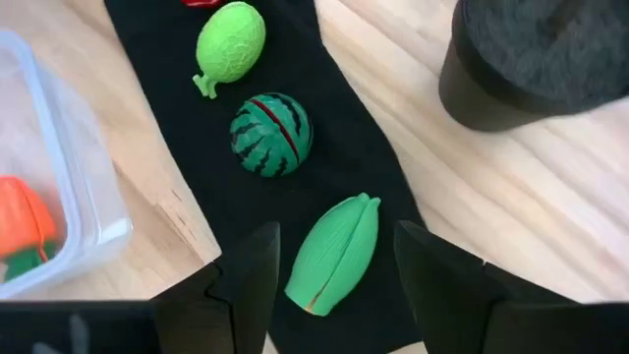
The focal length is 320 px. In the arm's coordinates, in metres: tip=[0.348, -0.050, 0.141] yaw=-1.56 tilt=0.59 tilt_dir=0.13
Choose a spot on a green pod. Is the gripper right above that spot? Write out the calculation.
Green pod: pixel (336, 255)
Where the gripper would land: (341, 244)
Offset right in the image ≈ -0.003 m
Offset up in the image ≈ -0.008 m
Image right, in the arm's axes = (cos(yaw), sin(yaw)) = (cos(-1.56), sin(-1.56)) = (0.011, -1.000)
Image up, in the arm's axes = (-sin(yaw), cos(yaw)) = (1.000, 0.011)
Move = offset right × image right + offset up × image up = -0.003 × (0.011, -1.000) + (-0.008) × (1.000, 0.011) = (-0.008, 0.003) m
Goal = tip + move = (0.348, -0.050) + (-0.008, 0.003) = (0.340, -0.047) m
Distance to move = √((-0.008)² + 0.003²) = 0.009 m
Lined up (within 0.02 m)? 0.009 < 0.02, so yes
